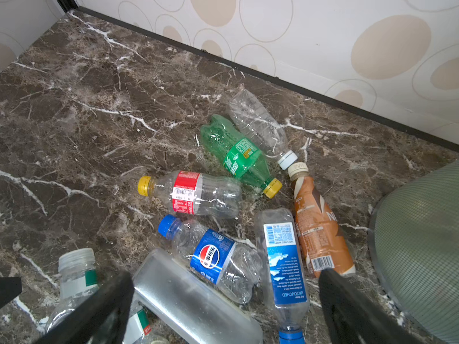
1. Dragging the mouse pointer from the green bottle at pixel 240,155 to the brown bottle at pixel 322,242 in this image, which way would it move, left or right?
right
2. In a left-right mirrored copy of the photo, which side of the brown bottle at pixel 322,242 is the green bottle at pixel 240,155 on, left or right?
right
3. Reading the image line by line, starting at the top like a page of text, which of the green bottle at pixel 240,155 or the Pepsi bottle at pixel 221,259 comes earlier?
the green bottle
